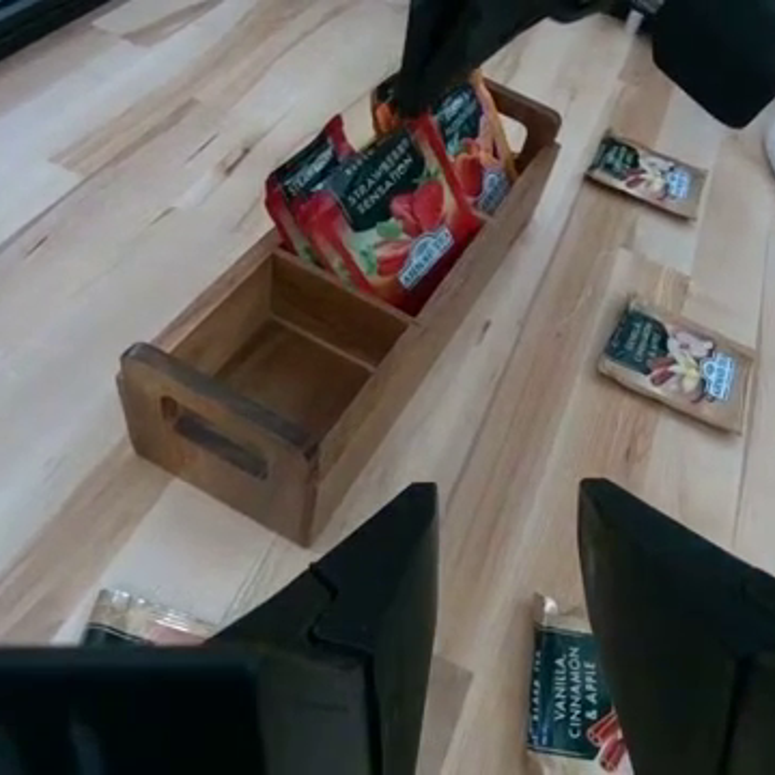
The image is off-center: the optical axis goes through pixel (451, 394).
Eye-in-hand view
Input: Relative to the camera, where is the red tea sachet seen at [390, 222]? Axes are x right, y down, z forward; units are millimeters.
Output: -25, -72, 291
